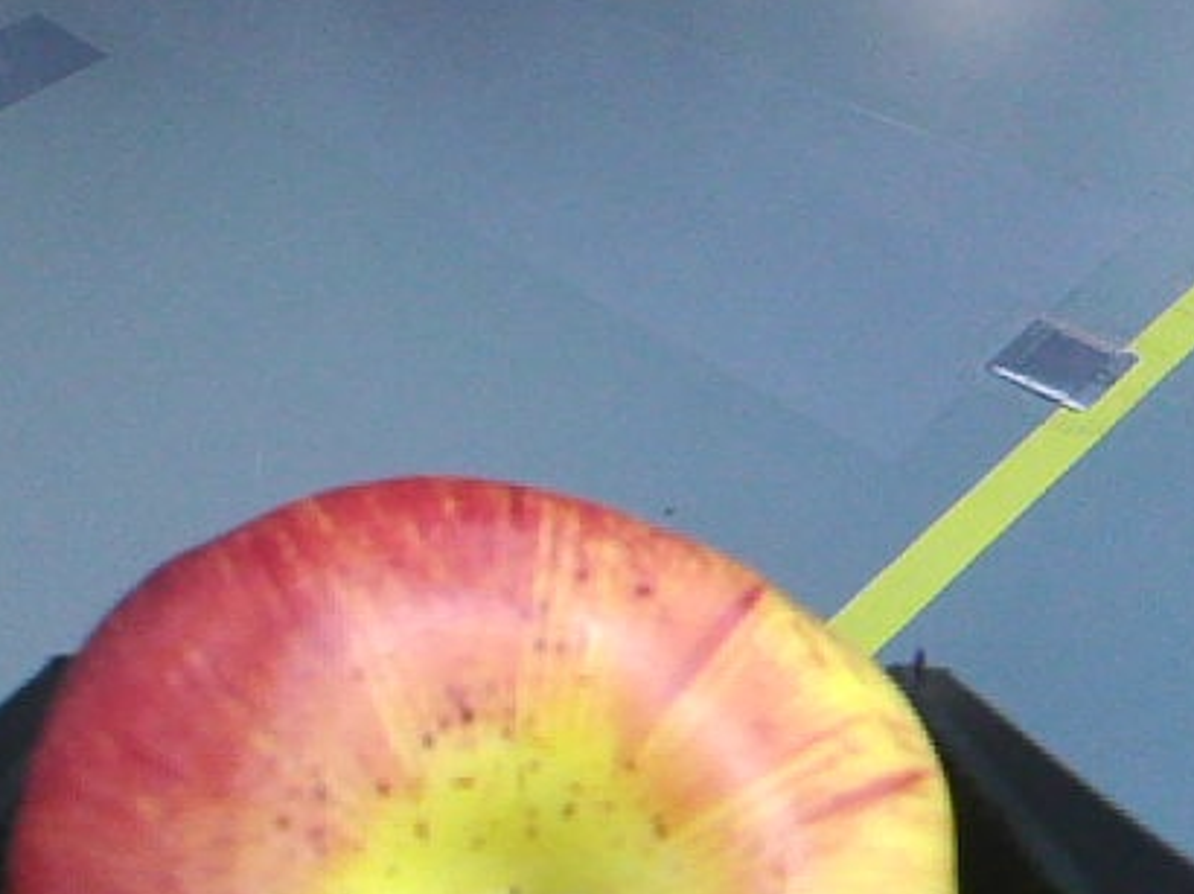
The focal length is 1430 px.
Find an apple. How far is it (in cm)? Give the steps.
Position in the image: (461, 816)
Edge pixels: (18, 813), (947, 813)
Size in pixels = 947 − 18 = 929 px
Actual size ≈ 6.1 cm
Depth = focal length × actual size ÷ size in pixels = 1430 × 6.1 ÷ 929 = 9.4 cm
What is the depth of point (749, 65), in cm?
221.5
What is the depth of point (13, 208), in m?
2.178
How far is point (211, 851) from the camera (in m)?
0.089
